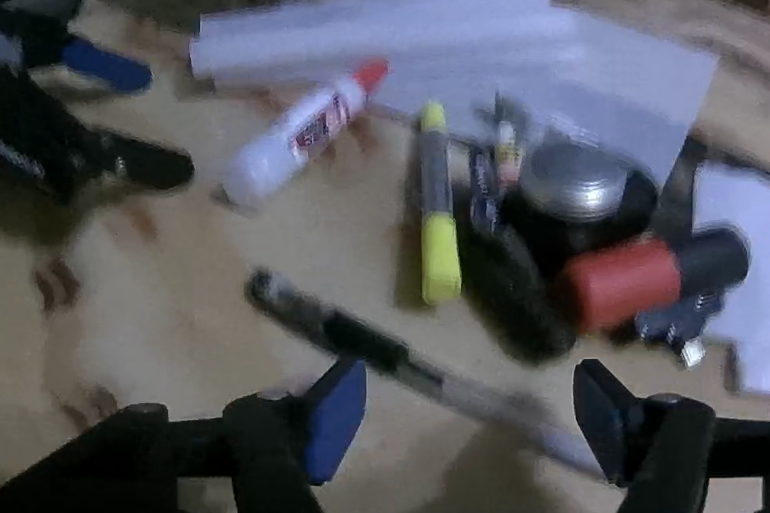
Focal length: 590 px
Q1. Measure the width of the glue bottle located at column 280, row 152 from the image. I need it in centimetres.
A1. 2.3 cm.

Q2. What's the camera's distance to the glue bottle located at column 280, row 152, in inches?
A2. 9.3 in.

